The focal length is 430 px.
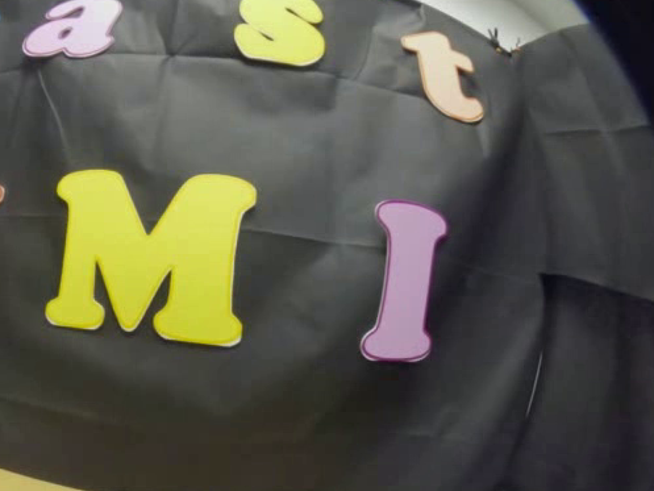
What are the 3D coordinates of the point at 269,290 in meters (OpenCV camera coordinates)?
(-0.094, 0.083, 0.658)

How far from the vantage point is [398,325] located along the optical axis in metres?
0.699

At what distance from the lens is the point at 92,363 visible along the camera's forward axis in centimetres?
57.3

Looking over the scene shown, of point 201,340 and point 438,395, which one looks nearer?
point 201,340

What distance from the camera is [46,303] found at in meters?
0.582

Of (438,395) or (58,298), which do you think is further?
(438,395)

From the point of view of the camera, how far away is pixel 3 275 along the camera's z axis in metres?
0.583

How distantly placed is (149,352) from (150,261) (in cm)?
17.3

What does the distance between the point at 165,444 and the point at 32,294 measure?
1.297ft

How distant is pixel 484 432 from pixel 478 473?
120 millimetres

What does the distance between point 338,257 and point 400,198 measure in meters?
0.184

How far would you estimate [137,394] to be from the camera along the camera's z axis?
58.0 centimetres

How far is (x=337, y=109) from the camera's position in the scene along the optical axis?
77.8 cm

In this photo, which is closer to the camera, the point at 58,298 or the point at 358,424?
the point at 58,298

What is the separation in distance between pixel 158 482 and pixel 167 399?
0.651 ft

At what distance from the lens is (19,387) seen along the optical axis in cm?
54.7

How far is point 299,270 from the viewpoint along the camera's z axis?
26.54 inches

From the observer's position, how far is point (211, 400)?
606mm

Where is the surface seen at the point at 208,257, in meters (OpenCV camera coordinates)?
(-0.191, 0.020, 0.646)

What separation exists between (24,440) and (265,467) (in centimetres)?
48.0

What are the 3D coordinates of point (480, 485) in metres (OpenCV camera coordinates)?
(0.424, 0.586, 0.777)
